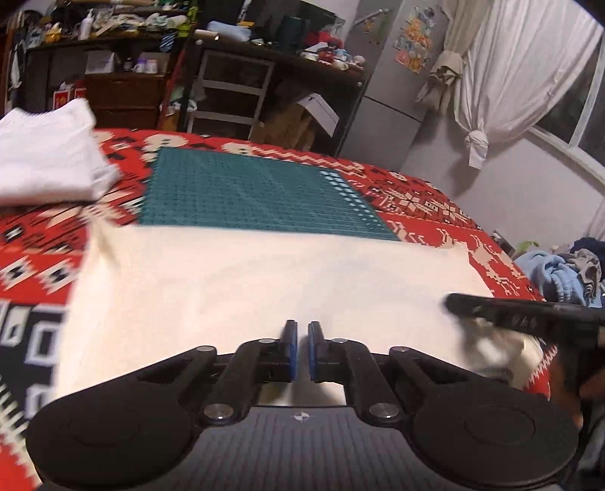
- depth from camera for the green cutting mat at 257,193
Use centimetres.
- Roughly 32.4 centimetres.
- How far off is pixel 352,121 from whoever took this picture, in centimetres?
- Roughly 151.9 centimetres.
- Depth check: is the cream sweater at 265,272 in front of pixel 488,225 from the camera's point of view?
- Yes.
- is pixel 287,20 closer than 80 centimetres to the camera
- No.
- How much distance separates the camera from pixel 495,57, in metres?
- Roughly 0.982 metres.
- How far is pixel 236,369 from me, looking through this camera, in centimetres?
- Roughly 7.9 centimetres.
